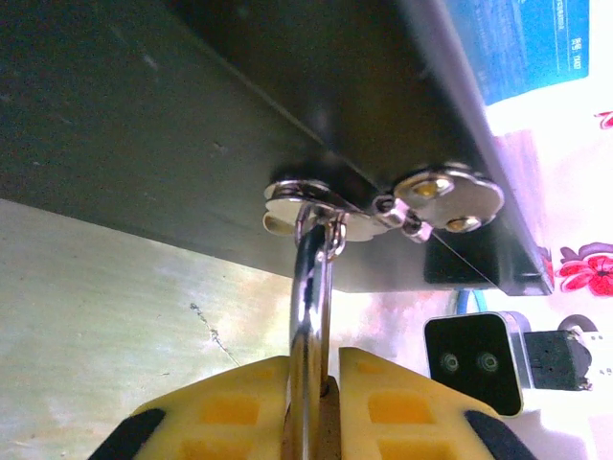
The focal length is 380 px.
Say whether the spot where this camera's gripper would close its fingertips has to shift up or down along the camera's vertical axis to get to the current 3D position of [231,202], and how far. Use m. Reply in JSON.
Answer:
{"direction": "up", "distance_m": 0.035}

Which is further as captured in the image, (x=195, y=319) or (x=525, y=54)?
(x=525, y=54)

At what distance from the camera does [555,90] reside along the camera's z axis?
0.292m

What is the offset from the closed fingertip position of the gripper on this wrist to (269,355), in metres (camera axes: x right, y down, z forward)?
(-0.014, 0.015, 0.039)

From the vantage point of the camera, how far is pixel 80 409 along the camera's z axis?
82mm

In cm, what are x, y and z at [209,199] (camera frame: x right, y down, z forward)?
(-1.9, -0.6, 7.2)

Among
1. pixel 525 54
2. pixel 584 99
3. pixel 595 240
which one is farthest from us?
pixel 595 240

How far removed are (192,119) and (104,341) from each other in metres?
0.064

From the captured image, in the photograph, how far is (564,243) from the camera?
1.982 feet

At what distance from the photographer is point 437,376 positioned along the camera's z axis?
17.3 centimetres

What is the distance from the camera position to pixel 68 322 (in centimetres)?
8.2

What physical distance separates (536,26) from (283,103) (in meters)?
0.278

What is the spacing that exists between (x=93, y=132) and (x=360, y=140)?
3.7 centimetres

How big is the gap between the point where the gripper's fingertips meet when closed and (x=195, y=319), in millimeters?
36

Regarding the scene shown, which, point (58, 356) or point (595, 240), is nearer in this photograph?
point (58, 356)

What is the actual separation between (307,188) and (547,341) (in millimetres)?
143

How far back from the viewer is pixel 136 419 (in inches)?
2.39

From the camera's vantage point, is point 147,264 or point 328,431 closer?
point 328,431

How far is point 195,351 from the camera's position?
10.8 cm

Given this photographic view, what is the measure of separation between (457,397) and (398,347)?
0.170 m

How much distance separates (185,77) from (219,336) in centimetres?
9.0

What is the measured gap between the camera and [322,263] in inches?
2.54

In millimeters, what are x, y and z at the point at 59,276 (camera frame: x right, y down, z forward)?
(-54, 10, 81)

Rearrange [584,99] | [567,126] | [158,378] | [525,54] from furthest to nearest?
[567,126] > [584,99] > [525,54] > [158,378]

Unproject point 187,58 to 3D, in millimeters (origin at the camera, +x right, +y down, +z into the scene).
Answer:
(-13, -18, 40)

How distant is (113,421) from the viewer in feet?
0.286

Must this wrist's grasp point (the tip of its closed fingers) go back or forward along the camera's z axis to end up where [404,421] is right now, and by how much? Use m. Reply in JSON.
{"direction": "back", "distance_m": 0.029}
